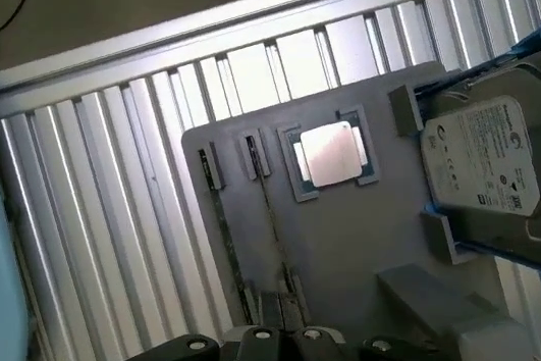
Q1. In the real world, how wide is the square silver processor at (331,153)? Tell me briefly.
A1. Best guess: 0.049 m.

